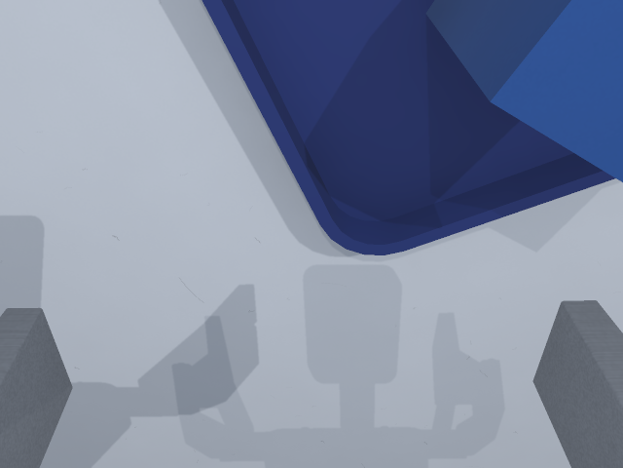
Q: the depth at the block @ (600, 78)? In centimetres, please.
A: 10.5
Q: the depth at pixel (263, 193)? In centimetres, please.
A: 20.2
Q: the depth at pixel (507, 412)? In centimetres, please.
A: 28.0
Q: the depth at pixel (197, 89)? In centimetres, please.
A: 17.8
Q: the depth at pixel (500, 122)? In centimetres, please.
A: 18.3
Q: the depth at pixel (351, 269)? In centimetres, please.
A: 22.4
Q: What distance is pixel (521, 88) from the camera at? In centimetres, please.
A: 10.6
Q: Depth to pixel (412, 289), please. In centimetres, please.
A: 23.0
